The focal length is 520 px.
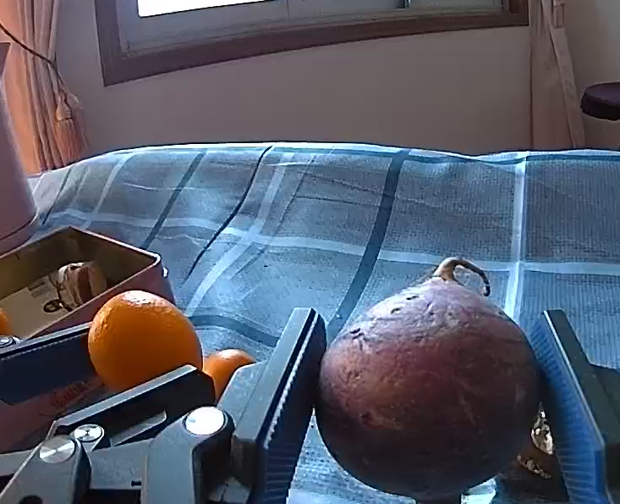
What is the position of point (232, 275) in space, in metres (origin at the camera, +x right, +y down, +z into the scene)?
(-0.057, 0.018, 0.379)

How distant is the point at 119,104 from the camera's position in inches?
48.59

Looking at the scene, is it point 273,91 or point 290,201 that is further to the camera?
point 273,91

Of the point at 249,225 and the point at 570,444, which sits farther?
the point at 249,225

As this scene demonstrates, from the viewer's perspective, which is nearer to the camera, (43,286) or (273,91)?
(43,286)

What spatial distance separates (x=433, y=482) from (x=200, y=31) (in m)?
1.455

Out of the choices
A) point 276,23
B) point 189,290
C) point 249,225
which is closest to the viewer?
point 189,290

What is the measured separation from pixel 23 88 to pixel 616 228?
116.7cm

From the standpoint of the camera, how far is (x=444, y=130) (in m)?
1.945

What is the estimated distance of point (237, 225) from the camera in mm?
436

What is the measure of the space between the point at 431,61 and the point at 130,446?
1934 mm

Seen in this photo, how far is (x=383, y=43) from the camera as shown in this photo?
166.0cm

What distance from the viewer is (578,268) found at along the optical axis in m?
0.316

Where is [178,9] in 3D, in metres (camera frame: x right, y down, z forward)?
(-0.386, -0.637, 1.284)

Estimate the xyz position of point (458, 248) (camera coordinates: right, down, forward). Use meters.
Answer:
(0.106, -0.002, 0.362)

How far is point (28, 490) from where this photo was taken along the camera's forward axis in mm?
68

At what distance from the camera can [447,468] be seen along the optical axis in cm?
8.7

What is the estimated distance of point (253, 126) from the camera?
58.22 inches

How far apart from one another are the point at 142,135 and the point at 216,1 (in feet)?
1.520

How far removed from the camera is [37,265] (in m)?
0.393

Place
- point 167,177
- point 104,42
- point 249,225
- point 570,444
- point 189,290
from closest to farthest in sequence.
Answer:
point 570,444 → point 189,290 → point 249,225 → point 167,177 → point 104,42

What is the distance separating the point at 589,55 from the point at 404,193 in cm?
231.2

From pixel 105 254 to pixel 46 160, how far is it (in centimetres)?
85.4
